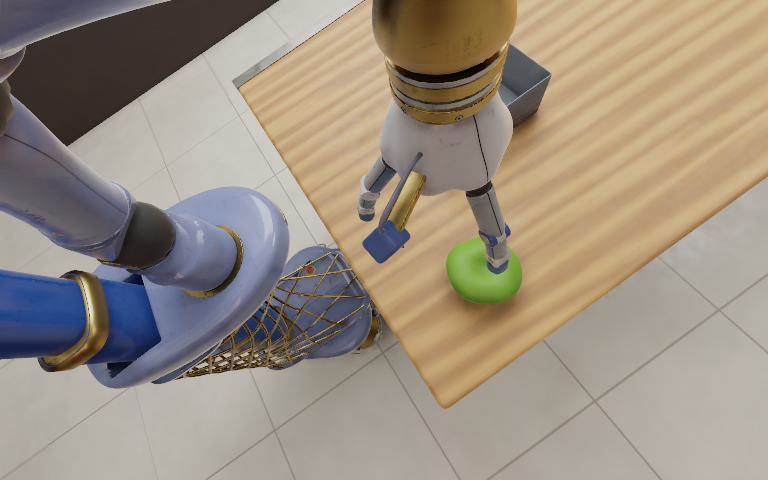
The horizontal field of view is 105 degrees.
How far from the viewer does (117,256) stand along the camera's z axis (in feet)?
1.404

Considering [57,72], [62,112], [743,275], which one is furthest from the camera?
[62,112]

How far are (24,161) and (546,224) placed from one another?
687 mm

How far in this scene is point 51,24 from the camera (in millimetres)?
114

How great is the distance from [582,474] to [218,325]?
4.411 feet

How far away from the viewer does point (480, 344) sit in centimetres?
52.4

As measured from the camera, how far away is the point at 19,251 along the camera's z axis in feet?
6.599

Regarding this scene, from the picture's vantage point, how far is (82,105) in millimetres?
2126

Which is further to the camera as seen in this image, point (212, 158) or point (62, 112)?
point (62, 112)

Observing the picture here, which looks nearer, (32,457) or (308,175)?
(308,175)

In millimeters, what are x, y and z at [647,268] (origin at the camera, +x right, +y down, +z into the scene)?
(1104, 119, 1228)

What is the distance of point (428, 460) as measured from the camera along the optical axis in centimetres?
117.4

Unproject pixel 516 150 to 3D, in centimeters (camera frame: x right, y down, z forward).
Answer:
(28.3, -19.1, 62.5)

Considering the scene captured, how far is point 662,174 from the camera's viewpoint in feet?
1.808

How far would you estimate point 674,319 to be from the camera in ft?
3.791

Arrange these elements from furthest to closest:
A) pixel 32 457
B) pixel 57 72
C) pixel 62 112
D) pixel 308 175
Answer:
pixel 62 112 → pixel 57 72 → pixel 32 457 → pixel 308 175

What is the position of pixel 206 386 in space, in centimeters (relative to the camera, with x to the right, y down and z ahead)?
(-87.9, 72.6, 145.2)

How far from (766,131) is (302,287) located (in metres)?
1.316

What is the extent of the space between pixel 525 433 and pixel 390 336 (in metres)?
0.640

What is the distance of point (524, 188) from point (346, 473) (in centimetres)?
131.7

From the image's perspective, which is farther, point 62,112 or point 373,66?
point 62,112

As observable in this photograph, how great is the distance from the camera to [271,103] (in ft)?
2.671

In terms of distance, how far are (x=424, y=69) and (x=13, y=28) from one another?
6.28 inches
